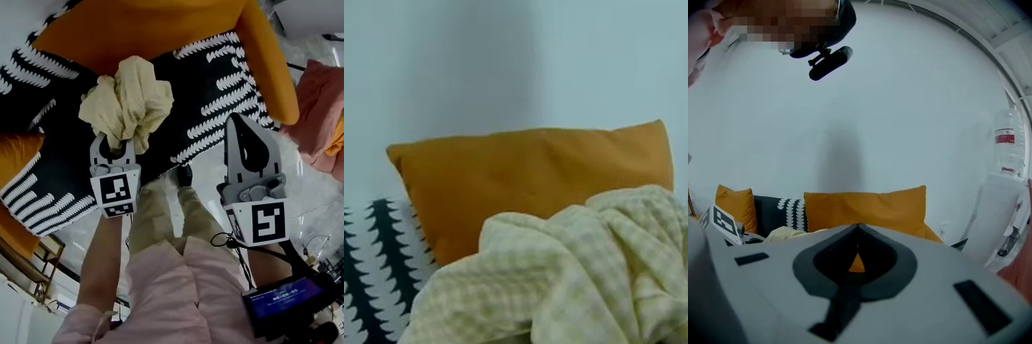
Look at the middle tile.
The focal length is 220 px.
Q1. dist pixel (586, 195) to pixel (491, 113) (centimeters)? Round it. Number only.
A1. 22

Q2. From where this photo was taken, how far away is pixel (491, 113) (centimeters)? Round it. Number only.
A2. 40

Q3. When you look at this picture and think about how far things are from the camera, which would you say is nearer, pixel (410, 58) or pixel (525, 62)?
A3. pixel (410, 58)

Q4. Depth to pixel (401, 325), please. In centimeters, please. Round it. Number only.
A4. 29

Q5. Pixel (586, 195) is how far from the camera (centimeters)? Round it. Number only.
A5. 31

